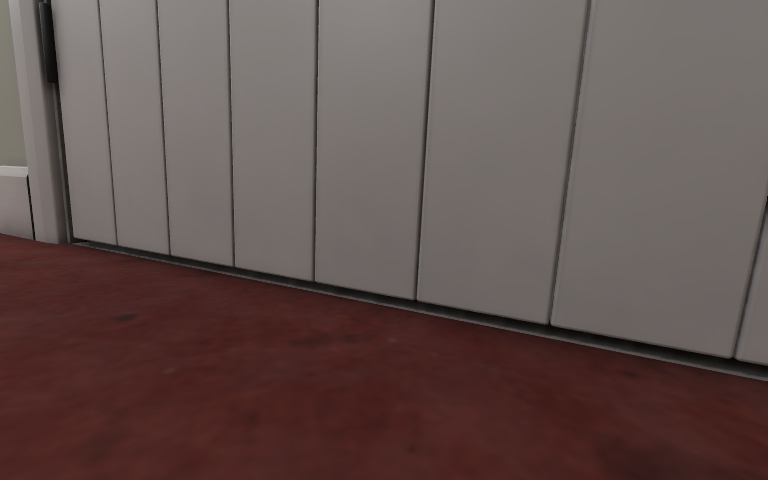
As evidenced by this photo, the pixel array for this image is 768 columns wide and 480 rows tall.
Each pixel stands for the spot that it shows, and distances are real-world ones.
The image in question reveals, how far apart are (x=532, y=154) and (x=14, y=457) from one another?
11.20 inches

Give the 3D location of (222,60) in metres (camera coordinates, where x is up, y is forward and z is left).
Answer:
(0.168, 0.330, 0.151)

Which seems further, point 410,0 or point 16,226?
point 16,226

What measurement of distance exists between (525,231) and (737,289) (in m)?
0.116

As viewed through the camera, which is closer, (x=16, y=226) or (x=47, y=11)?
(x=47, y=11)

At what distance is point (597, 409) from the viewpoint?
0.540 ft

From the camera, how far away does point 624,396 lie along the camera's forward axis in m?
0.176

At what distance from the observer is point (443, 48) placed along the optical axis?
0.248m

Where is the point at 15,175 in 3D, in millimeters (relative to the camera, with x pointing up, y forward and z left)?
(89, 487, 508)

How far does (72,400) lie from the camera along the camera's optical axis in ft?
0.505

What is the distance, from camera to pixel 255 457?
12.7 centimetres

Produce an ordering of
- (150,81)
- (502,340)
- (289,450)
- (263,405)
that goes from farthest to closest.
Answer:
1. (150,81)
2. (502,340)
3. (263,405)
4. (289,450)

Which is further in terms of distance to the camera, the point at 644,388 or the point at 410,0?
the point at 410,0

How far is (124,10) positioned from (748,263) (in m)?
0.574

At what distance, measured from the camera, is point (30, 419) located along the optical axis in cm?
14.1

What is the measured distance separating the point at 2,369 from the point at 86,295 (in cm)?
12.0

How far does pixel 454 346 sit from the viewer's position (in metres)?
0.223

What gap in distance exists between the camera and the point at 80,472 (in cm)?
11.8

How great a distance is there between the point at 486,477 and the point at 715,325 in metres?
0.180

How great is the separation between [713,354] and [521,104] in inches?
7.45

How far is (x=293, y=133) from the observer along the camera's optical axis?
0.308 meters

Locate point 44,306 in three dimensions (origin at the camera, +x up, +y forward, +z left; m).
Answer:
(-0.048, 0.257, 0.247)

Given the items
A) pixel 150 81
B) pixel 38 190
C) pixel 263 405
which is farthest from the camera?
pixel 38 190
